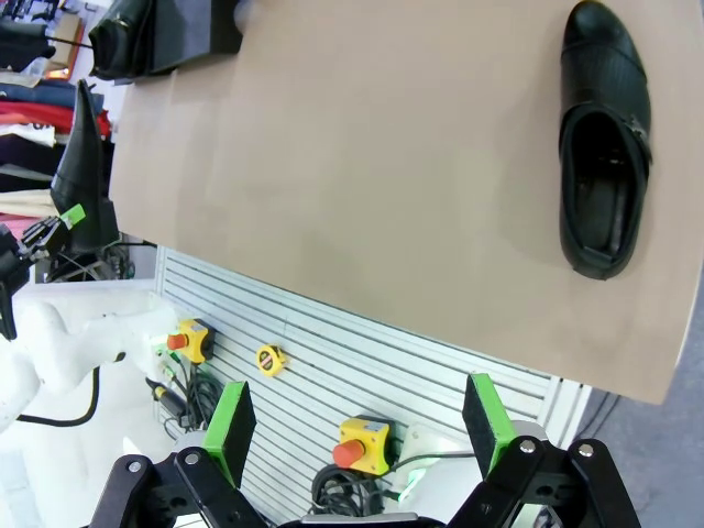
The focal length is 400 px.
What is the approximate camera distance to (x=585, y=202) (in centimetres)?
31.3

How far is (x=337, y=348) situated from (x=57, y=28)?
6.818 m

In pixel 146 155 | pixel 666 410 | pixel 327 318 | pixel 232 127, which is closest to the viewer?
pixel 232 127

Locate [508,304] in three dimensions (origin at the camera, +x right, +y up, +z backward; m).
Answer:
(0.157, -0.035, -0.385)

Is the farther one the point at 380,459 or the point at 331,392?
the point at 331,392

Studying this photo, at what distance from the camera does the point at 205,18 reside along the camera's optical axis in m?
0.548

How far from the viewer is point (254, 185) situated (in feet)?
1.925

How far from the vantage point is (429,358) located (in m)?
0.581

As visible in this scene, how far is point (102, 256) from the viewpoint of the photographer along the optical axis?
310.7 cm

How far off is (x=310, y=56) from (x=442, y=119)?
0.235 meters

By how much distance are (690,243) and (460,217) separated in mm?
242

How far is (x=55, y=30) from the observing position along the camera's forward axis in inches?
159.17

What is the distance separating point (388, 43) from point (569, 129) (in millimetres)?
286

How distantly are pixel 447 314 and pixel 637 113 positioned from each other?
0.916 feet

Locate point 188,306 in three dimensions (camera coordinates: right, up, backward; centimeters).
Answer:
(-41.1, -9.1, -94.1)

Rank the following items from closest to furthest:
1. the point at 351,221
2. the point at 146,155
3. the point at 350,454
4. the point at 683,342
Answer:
the point at 683,342 → the point at 351,221 → the point at 350,454 → the point at 146,155

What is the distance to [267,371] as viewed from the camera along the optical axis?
751 millimetres

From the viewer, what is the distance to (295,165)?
538 mm

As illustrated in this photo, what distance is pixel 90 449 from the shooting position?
178.4cm

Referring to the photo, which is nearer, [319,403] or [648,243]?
[648,243]

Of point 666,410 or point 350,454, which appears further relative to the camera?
point 666,410

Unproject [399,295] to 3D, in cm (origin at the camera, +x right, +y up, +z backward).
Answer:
(5.3, -2.9, -45.5)

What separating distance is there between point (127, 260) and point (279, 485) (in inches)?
105.20
